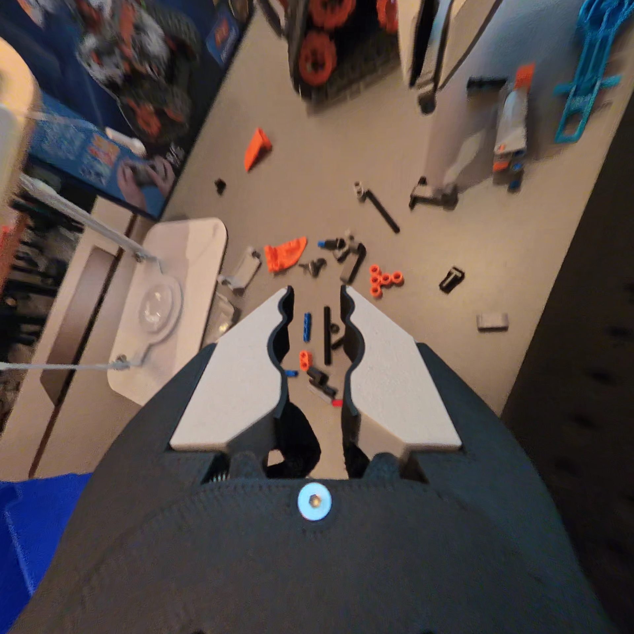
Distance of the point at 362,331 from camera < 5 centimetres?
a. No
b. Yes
a.
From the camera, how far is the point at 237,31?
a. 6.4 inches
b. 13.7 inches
b.
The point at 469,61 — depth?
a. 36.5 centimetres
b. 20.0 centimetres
b.
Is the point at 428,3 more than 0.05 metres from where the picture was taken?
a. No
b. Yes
b.
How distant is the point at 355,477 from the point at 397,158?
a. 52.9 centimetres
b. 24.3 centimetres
b.
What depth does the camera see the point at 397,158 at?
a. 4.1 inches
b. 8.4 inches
b.
